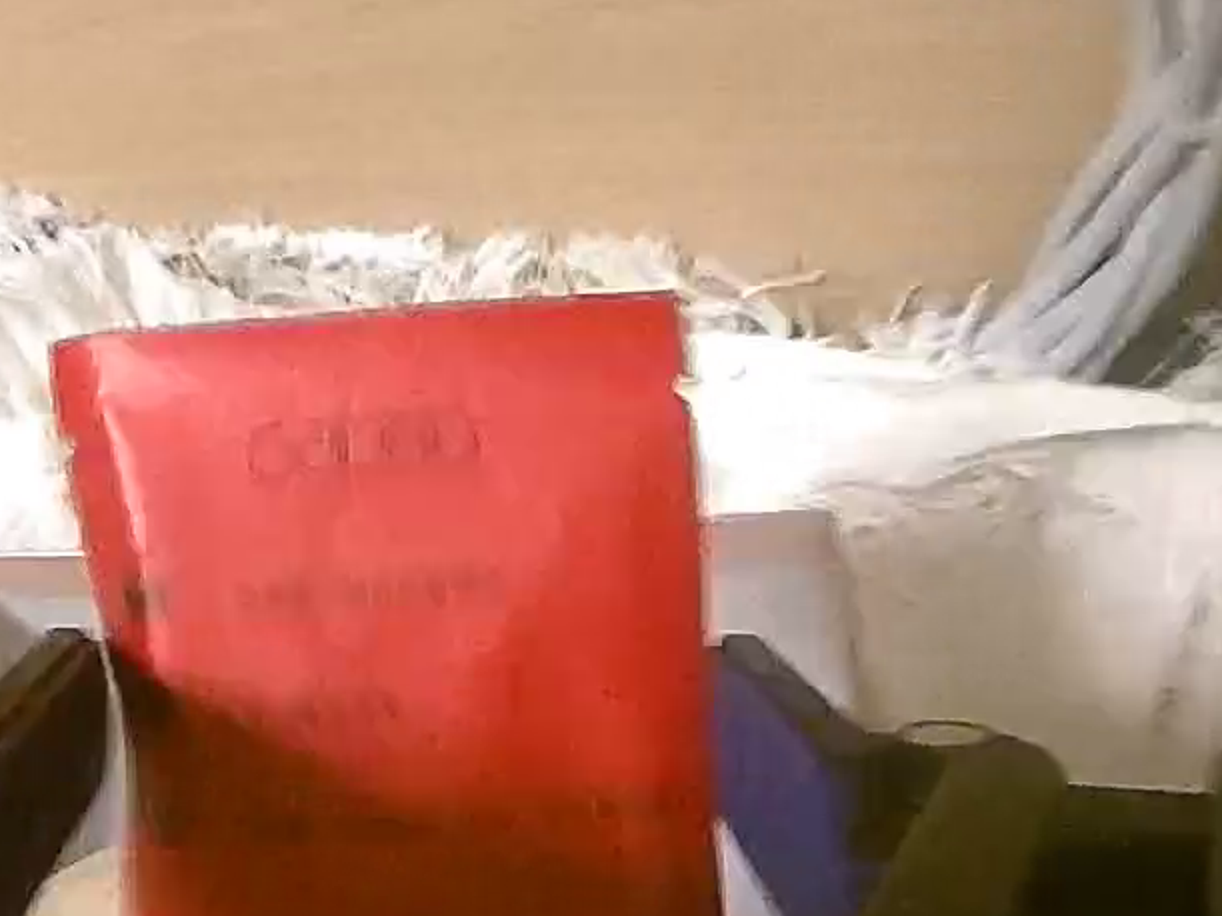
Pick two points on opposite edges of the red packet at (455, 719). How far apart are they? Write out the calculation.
Actual size: about 4.7 cm
Endpoints: (128, 748), (708, 697)
Size in pixels = sqrt((708 - 128)^2 + (748 - 697)^2) = 582 px
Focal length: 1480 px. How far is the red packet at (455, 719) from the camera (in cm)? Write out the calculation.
Depth = focal length * actual size / size in pixels = 1480 * 4.7 / 582 = 12.0 cm
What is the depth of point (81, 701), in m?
0.115
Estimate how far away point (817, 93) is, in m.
0.312
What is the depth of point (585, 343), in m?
0.112
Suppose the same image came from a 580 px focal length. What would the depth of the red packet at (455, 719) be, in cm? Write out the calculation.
Depth = focal length * actual size / size in pixels = 580 * 4.7 / 582 = 4.7 cm
